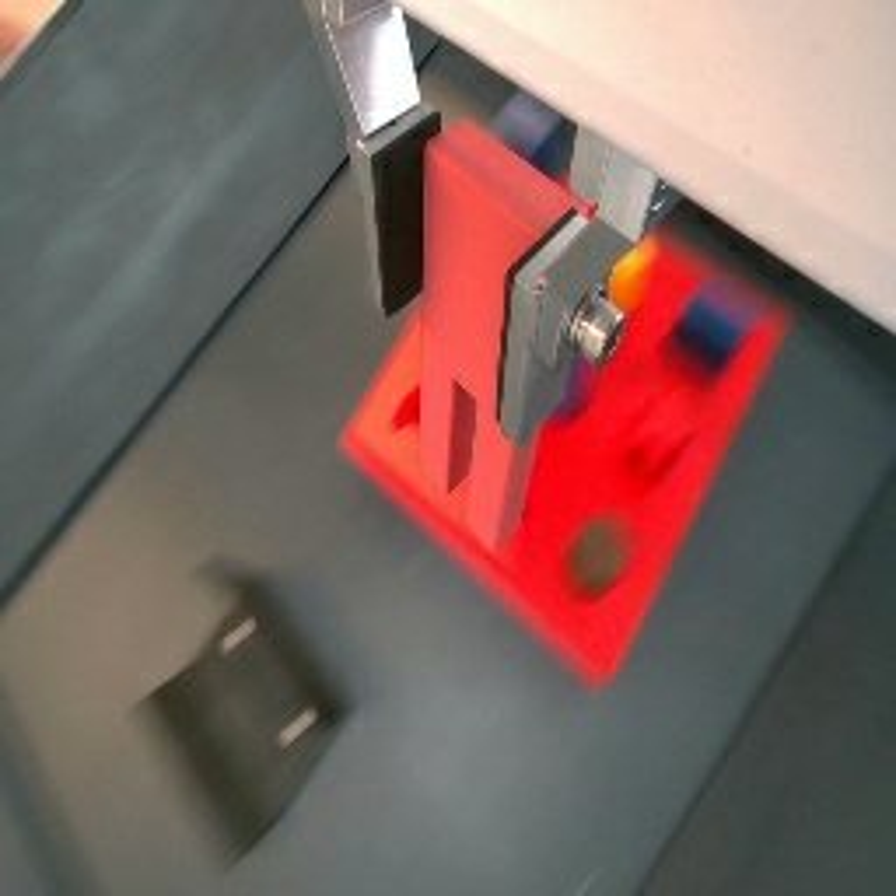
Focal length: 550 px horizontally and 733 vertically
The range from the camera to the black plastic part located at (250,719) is forty-three centimetres.
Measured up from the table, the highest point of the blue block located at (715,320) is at ten centimetres.
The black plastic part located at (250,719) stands six centimetres high.
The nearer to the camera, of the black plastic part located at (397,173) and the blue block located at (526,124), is the black plastic part.
